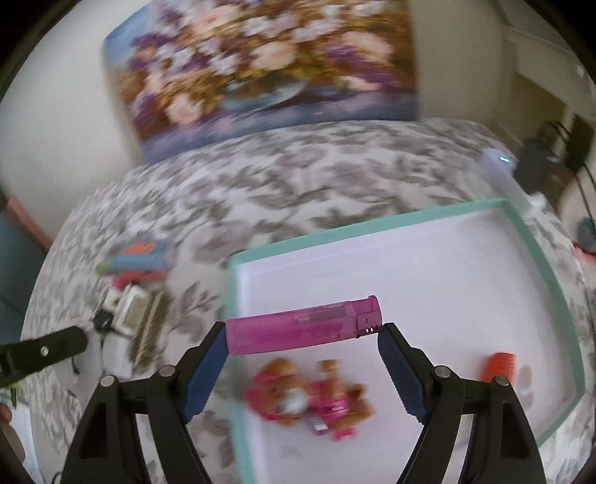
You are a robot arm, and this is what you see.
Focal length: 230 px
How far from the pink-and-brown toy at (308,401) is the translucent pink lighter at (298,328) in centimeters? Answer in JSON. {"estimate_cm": 5.2}
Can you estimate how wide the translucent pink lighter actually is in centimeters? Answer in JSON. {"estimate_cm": 1.9}
